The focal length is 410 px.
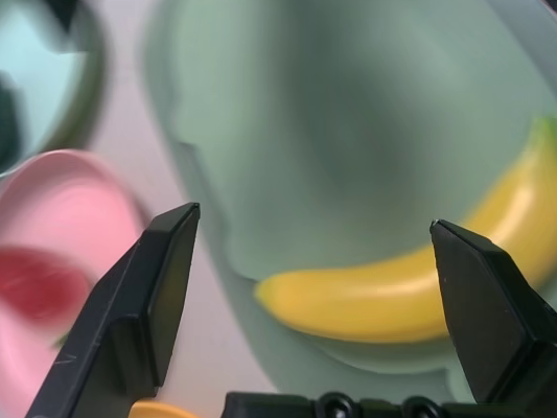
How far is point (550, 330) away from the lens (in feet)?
0.251

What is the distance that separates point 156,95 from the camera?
294 mm

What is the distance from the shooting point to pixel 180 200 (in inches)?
10.55

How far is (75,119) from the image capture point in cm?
32.8

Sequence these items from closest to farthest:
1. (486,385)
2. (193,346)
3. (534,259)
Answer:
(486,385)
(534,259)
(193,346)

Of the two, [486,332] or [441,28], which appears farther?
[441,28]

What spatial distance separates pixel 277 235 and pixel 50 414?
17.5 cm

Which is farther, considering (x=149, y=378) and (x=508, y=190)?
(x=508, y=190)

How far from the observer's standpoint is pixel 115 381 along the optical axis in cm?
7.9

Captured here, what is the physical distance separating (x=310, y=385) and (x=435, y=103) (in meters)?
0.155

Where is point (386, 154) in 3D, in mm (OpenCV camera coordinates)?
(55, -28, 211)

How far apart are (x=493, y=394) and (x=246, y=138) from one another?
0.197 m

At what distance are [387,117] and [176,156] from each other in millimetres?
141

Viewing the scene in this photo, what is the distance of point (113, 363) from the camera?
0.078 m

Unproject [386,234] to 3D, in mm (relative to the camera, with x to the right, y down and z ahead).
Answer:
(53, 13, 205)

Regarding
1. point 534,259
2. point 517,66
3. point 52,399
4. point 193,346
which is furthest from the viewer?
point 193,346

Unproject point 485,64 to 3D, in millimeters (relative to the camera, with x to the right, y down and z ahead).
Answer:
(100, -70, 197)

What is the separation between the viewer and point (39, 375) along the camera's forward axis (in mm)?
287

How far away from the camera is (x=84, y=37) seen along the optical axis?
32.6cm

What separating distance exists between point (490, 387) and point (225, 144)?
0.672 feet

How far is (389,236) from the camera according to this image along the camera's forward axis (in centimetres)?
20.4

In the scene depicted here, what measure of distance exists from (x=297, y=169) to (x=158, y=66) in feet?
0.471

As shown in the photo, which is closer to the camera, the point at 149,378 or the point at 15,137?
the point at 149,378
